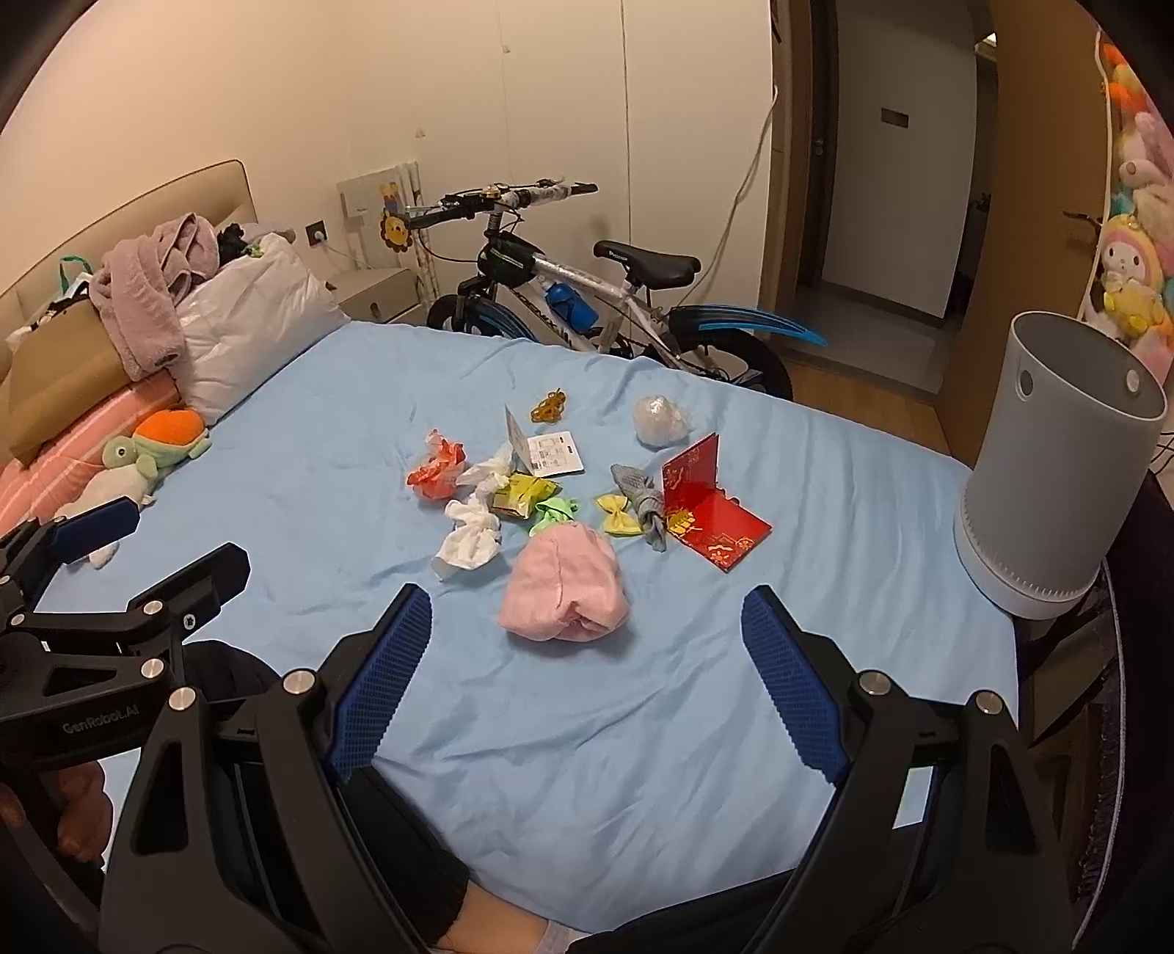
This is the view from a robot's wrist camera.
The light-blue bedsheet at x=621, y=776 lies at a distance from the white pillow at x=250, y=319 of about 107.5 cm.
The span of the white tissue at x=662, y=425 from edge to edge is 6.8 cm.
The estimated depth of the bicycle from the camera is 104.2 cm.
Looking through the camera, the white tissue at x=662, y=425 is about 56.4 cm away.
